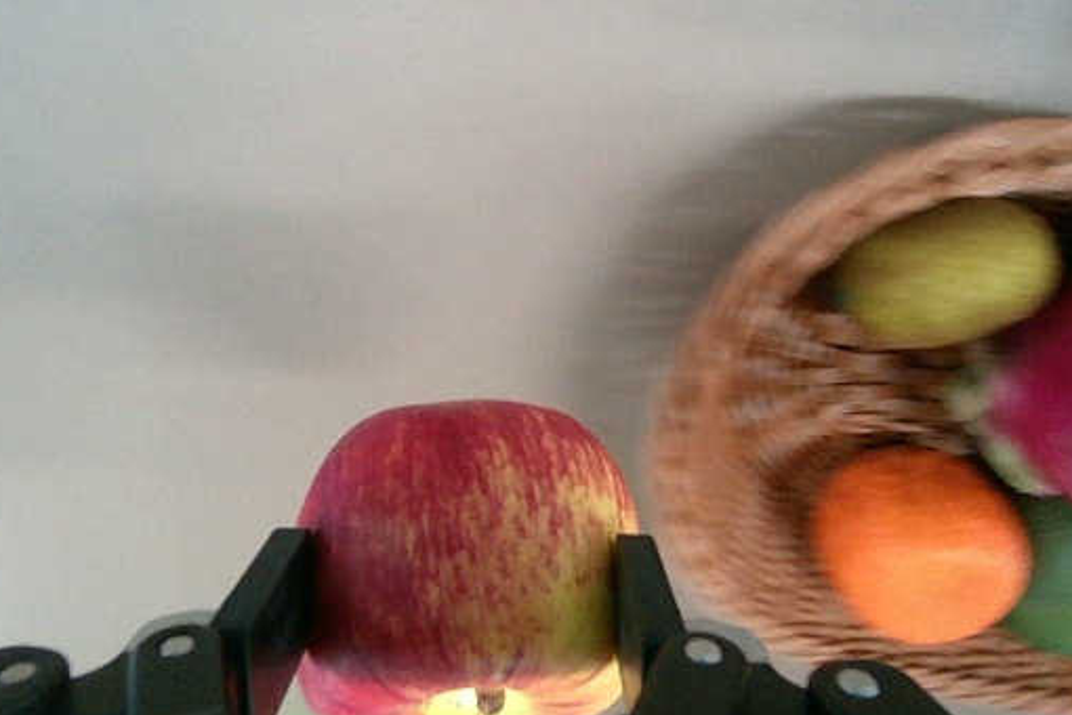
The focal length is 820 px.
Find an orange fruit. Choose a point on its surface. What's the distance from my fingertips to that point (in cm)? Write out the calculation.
Where the fingertips would meet: pixel (462, 601), depth ≈ 16.4 cm
Orange fruit: pixel (923, 547), depth ≈ 29.9 cm
Ahead = object depth − fingertip depth = 29.9 − 16.4 = 13.5 cm
Right of the fingertips ≈ 16.2 cm
Down from the fingertips ≈ 3.2 cm
Straight-line distance = √(ahead² + right² + down²) = √(13.5² + 16.2² + 3.2²) = 21.3 cm
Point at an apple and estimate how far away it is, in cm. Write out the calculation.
Location: (467, 520)
Edge pixels: (316, 572), (610, 572)
Size in pixels = 610 − 316 = 294 px
Actual size ≈ 5.3 cm
Depth = focal length × actual size / size in pixels = 820 × 5.3 / 294 = 14.8 cm
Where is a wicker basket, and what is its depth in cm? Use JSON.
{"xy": [780, 390], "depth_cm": 33.8}
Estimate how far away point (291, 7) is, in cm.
30.4
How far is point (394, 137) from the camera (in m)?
0.323
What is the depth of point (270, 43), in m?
0.311
